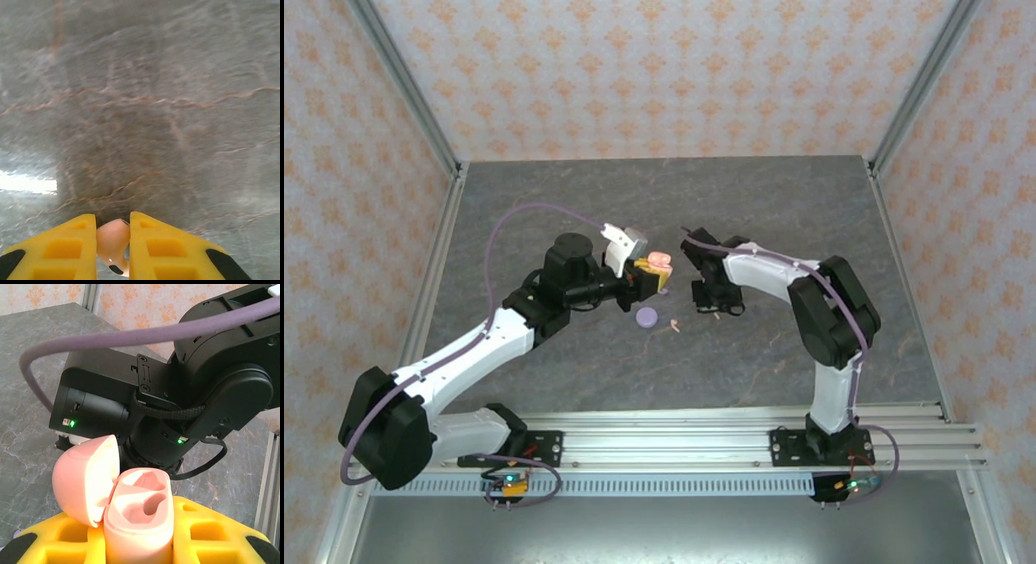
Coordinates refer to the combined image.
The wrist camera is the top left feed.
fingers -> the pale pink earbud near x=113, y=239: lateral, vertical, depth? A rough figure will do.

The TCP reaches the pale pink earbud near x=113, y=239 after a tool-frame translation of 1 mm left, 1 mm down and 7 mm back.

